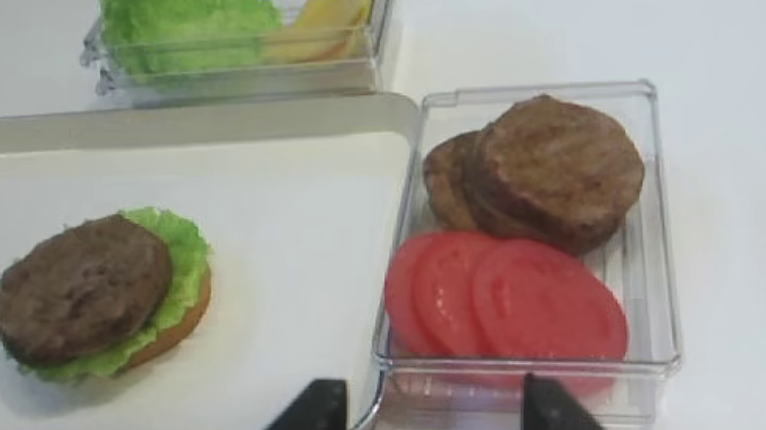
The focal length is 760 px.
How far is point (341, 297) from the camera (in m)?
0.42
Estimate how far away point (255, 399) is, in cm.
38.9
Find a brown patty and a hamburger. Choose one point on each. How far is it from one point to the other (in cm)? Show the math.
Brown patty: pixel (554, 164), depth ≈ 40.4 cm
Hamburger: pixel (107, 294), depth ≈ 39.0 cm
Difference across the image ≈ 24.0 cm
Depth difference = 40.4 − 39.0 = 1.4 cm
Distance = √(difference across the image² + depth difference²) = √(24.0² + 1.4²) = 24.0 cm
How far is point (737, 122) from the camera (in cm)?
47.2
